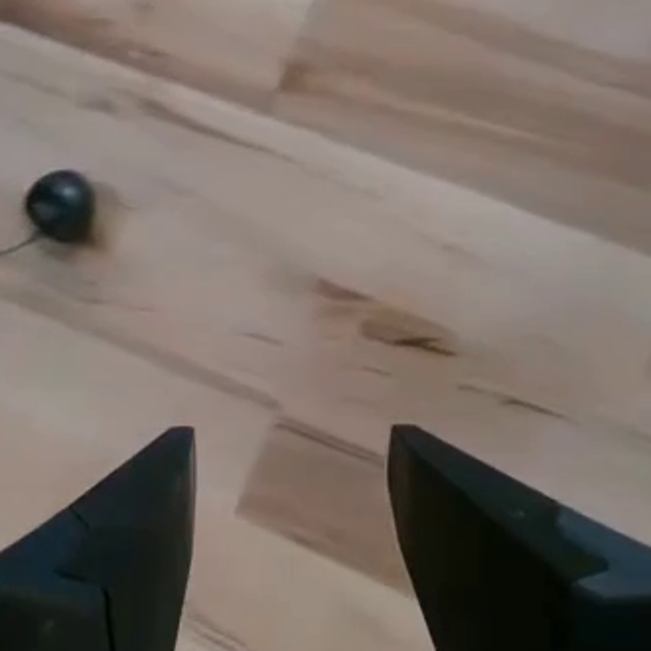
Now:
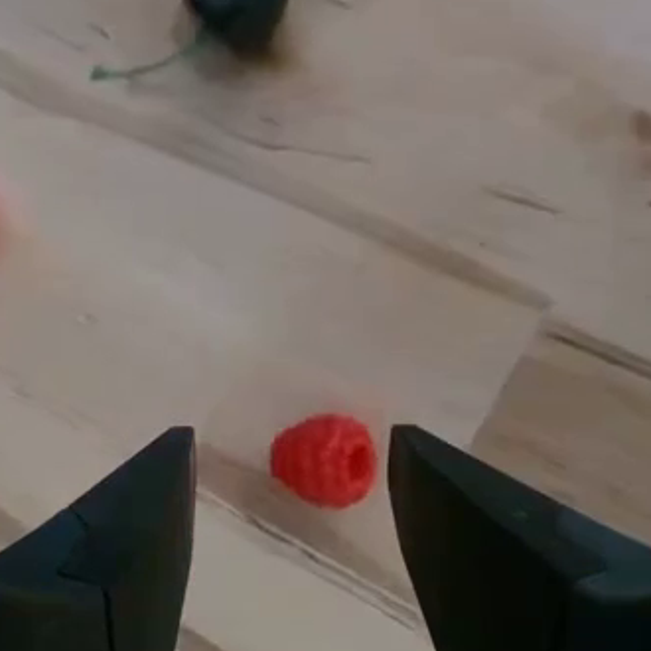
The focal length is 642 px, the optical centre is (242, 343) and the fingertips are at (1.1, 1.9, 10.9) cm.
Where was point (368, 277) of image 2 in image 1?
[159, 390]
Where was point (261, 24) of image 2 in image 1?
[80, 223]
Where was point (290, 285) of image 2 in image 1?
[110, 397]
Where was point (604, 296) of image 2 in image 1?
[312, 398]
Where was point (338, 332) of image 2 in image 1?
[142, 430]
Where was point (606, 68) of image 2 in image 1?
[296, 251]
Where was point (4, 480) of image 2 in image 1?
out of view
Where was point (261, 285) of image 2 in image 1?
[90, 398]
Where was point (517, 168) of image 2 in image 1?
[251, 315]
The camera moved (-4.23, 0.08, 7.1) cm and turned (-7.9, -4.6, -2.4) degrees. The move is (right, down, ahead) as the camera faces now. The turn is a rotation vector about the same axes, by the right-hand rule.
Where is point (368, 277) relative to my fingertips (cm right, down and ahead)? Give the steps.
In image 1: (159, 390)
Lens distortion: small
Without the rotation = (159, 390) rotated by (7.9, 4.6, 2.4) degrees = (211, 299)
Disparity in x = 211 - 368 = -157 px
Pixels from centre = 211 - 242 = -31 px
Depth = (focal length × move right - pixels from centre × move ahead) / disparity = (642 × (-4.23) - (-31) × 7.1) / (-157) = (-2715.66 - (-220.1)) / (-157) = -2495.56 / (-157) = 15.9 cm
Right of the camera = (x - centre x) × depth / focal length = (368 - 242) × 15.9 / 642 = 3.1 cm
Down from the camera = (y - centre y) × depth / focal length = (277 - 343) × 15.9 / 642 = -1.6 cm
Offset = (right, down, depth) - fingertips = (3.1, -1.6, 15.9) - (1.1, 1.9, 10.9) = (2.0, -3.5, 5.0) cm
Between the fingers? no
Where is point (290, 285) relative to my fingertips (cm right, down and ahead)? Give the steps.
In image 1: (110, 397)
Lens distortion: small
Without the rotation = (110, 397) rotated by (7.9, 4.6, 2.4) degrees = (163, 304)
Disparity in x = 163 - 290 = -127 px
Pixels from centre = 163 - 242 = -79 px
Depth = (focal length × move right - pixels from centre × move ahead) / disparity = (642 × (-4.23) - (-79) × 7.1) / (-127) = (-2715.66 - (-560.9)) / (-127) = -2154.76 / (-127) = 17.0 cm
Right of the camera = (x - centre x) × depth / focal length = (290 - 242) × 17.0 / 642 = 1.3 cm
Down from the camera = (y - centre y) × depth / focal length = (285 - 343) × 17.0 / 642 = -1.5 cm
Offset = (right, down, depth) - fingertips = (1.3, -1.5, 17.0) - (1.1, 1.9, 10.9) = (0.2, -3.4, 6.1) cm
Between the fingers? no
